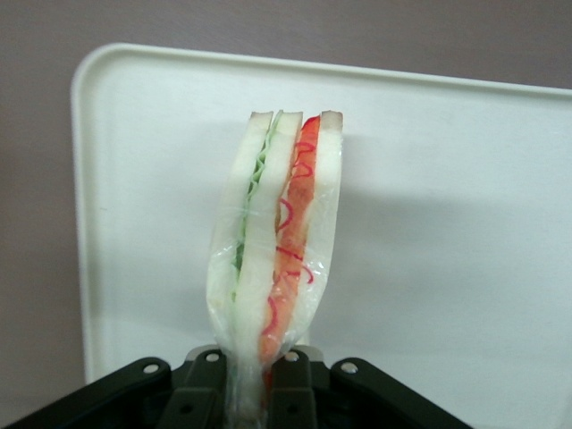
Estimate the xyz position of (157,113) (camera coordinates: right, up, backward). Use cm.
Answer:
(-8.4, 6.7, -22.1)

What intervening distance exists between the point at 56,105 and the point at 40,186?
0.184 ft

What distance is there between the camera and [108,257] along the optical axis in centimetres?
24.5

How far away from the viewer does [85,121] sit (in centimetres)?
22.2

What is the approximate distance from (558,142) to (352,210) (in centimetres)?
13.7

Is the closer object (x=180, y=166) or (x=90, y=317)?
(x=180, y=166)

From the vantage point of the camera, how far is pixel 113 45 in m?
0.21

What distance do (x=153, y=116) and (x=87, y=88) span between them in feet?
0.14

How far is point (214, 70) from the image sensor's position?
0.21 m

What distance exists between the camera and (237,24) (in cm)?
20.9

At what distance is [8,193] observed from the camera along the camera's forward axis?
0.24m

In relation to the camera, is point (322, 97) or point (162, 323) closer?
point (322, 97)

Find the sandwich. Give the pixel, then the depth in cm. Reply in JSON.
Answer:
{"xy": [277, 241], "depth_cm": 12.2}

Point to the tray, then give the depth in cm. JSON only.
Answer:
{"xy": [448, 223], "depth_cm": 23.5}

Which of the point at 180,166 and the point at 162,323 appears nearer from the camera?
the point at 180,166

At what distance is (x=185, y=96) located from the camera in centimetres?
21.8

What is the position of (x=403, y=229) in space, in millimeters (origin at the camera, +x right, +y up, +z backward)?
(78, -7, -236)

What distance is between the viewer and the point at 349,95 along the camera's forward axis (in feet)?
0.71

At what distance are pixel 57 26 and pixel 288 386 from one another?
0.806 feet
